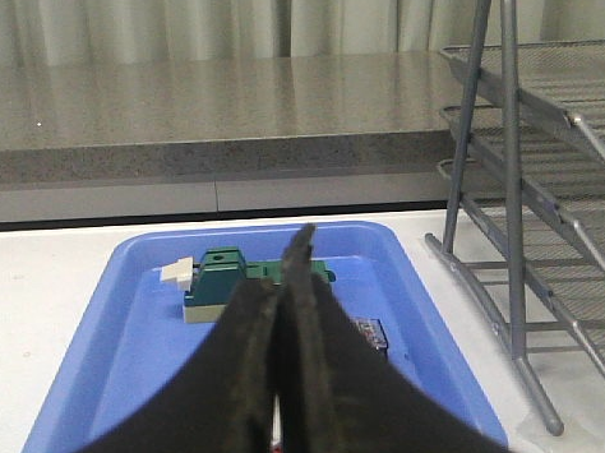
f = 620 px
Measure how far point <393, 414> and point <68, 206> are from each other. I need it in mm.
Approximately 686 millimetres
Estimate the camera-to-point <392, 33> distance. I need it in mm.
Approximately 1222 millimetres
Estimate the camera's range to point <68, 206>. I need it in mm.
Approximately 701 millimetres
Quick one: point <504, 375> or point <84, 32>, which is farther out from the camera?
Point <84, 32>
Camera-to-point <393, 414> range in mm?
Approximately 74 millimetres
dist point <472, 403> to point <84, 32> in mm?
Approximately 1090 millimetres
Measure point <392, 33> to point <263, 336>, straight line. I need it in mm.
Approximately 1208 millimetres
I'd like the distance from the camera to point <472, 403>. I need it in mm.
Approximately 380 millimetres
